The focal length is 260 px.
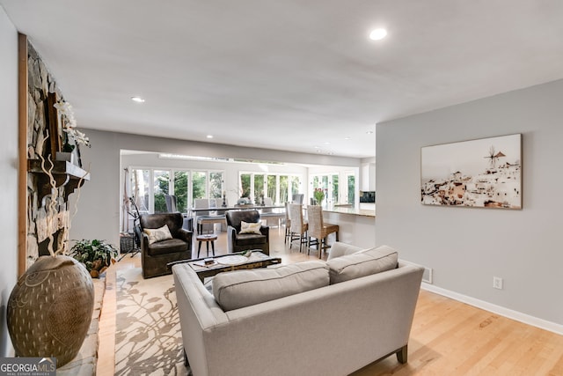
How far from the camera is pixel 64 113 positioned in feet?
7.36

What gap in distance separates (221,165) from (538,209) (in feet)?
28.4

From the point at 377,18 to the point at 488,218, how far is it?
8.91 ft

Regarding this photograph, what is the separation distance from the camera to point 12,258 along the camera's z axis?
167 cm

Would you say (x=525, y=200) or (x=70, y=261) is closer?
(x=70, y=261)

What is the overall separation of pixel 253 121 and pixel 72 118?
237 centimetres

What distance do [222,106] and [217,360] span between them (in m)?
2.94

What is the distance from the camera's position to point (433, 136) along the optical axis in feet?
11.6

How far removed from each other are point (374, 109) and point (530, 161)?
1754mm

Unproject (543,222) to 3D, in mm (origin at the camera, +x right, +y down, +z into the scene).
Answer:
(2670, 350, 2674)

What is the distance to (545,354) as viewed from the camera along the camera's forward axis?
2.24 metres

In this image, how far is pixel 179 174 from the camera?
9008 millimetres

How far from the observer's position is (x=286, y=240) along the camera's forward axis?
21.7 feet

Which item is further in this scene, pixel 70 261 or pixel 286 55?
pixel 286 55

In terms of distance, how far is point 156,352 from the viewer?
88.2 inches

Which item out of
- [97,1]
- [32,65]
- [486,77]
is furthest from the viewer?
[486,77]

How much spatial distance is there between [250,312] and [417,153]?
132 inches

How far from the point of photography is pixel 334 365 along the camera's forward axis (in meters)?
1.67

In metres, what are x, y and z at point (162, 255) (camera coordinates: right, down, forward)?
(-1.86, 1.06, 4.10)

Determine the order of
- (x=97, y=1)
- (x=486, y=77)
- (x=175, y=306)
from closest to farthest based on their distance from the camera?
(x=97, y=1)
(x=486, y=77)
(x=175, y=306)

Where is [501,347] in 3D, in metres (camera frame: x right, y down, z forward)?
(1.95, 1.41, 2.32)

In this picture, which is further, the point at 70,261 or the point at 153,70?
the point at 153,70

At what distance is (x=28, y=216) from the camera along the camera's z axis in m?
1.89
